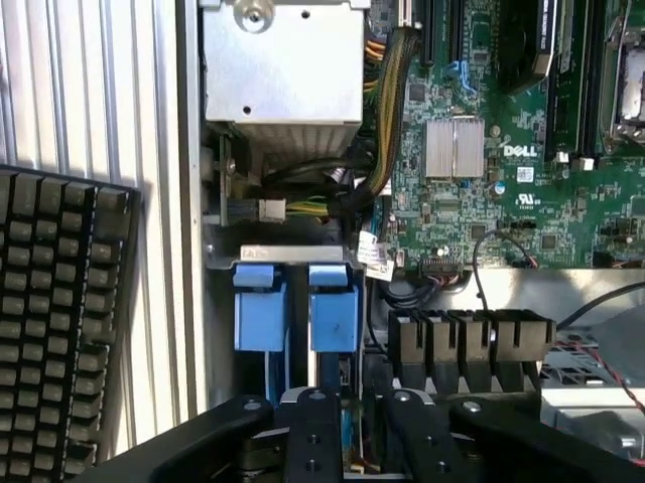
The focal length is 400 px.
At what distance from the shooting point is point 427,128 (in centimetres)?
29.8

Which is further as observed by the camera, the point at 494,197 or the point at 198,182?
the point at 494,197

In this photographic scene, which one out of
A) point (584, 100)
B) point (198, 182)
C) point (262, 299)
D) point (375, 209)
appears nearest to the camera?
point (198, 182)

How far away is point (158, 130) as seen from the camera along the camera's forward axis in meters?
0.322

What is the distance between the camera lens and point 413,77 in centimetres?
30.1

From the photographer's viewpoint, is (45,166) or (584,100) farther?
(45,166)

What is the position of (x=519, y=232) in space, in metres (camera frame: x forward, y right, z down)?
(0.315, 0.158, -0.011)

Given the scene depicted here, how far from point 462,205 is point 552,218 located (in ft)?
0.247

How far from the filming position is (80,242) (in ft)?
0.972

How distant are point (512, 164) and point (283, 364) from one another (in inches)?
9.18

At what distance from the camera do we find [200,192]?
0.156 meters

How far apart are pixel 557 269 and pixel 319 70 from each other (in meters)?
0.268

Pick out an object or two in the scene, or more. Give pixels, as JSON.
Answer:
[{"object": "disk", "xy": [347, 417]}]

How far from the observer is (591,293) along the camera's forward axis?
0.333 metres

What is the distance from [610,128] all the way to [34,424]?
1.665ft

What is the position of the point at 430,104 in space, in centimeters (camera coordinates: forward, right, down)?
(30.3, 8.3, -10.9)

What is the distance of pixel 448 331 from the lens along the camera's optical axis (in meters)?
0.245

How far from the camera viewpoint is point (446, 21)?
29.7cm
